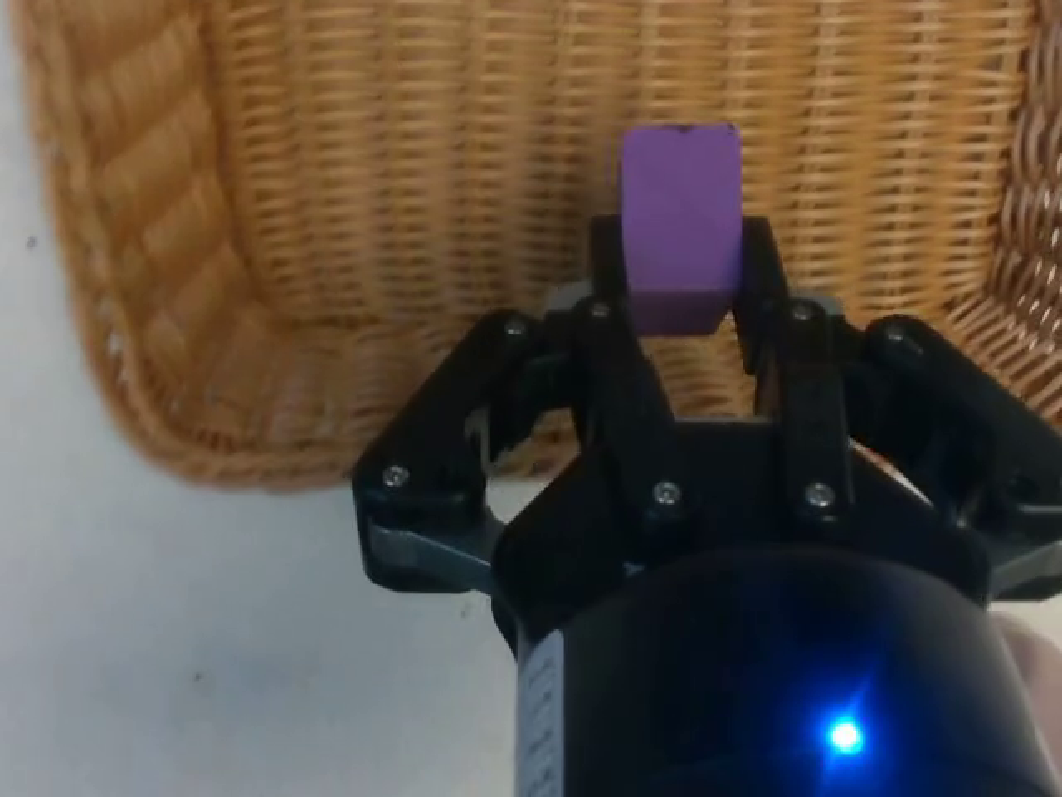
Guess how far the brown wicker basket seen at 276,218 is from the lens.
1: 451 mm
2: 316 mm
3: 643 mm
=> 2
